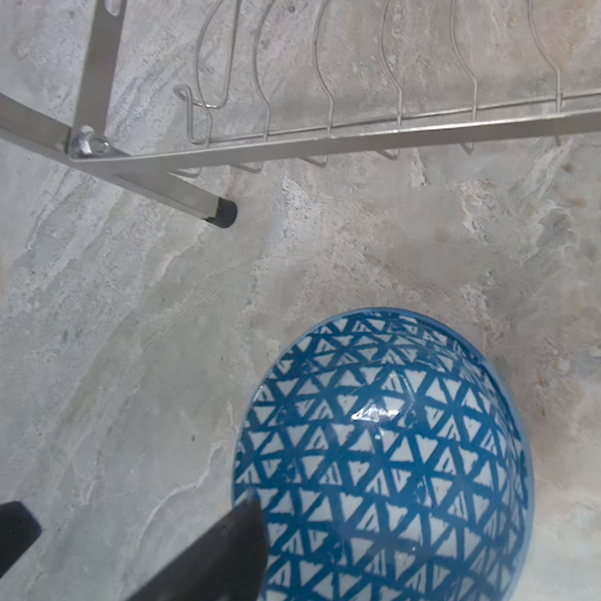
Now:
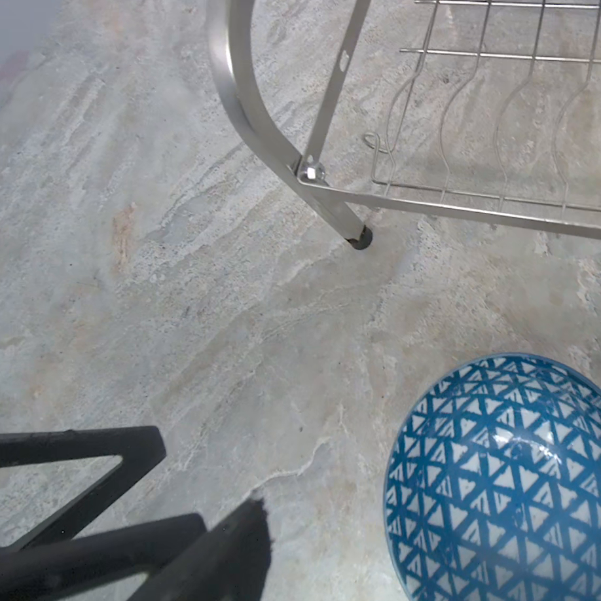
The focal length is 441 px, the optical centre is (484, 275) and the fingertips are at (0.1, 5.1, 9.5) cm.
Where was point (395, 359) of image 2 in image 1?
[277, 342]
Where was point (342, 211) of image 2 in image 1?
[180, 187]
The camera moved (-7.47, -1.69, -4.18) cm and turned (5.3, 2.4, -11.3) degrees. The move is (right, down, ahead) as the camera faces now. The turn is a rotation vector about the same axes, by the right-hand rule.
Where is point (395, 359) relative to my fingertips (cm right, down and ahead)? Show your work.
Match in image 1: (277, 342)
Lens distortion: small
Without the rotation = (277, 342) rotated by (-5.3, -2.4, 11.3) degrees = (237, 340)
Parallax in x = 237 - 395 = -158 px
Pixels from centre = 237 - 484 = -247 px
Depth = (focal length * move right - pixels from centre * move ahead) / parallax = (441 * (-7.47) - (-247) * (-4.18)) / (-158) = (-3294.27 - 1032.46) / (-158) = -4326.73 / (-158) = 27.4 cm
Right of the camera ~ -5.5 cm
Down from the camera ~ 4.9 cm
From the fingertips = (right, down, depth) - fingertips = (-5.5, 4.9, 27.4) - (0.1, 5.1, 9.5) = (-5.6, -0.2, 17.9) cm
Between the fingers? no
